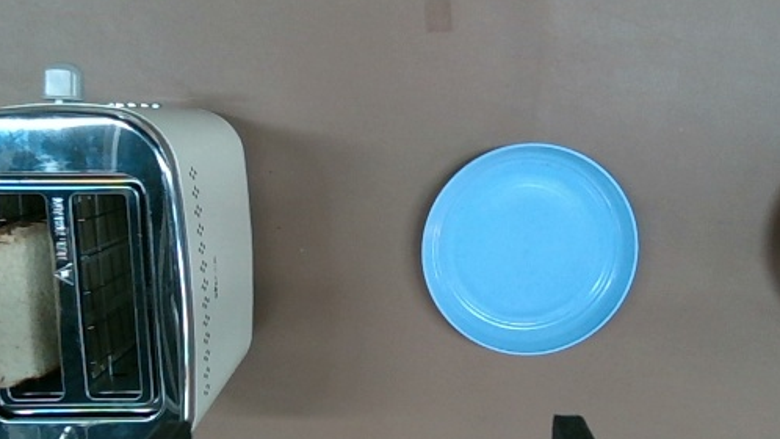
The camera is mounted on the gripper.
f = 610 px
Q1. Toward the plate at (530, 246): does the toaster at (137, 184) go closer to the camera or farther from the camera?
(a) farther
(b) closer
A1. (a)

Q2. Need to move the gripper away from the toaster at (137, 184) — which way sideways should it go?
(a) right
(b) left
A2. (a)

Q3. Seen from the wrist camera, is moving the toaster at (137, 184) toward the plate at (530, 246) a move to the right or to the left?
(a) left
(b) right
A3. (b)

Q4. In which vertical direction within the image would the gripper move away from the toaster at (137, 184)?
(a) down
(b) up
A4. (a)

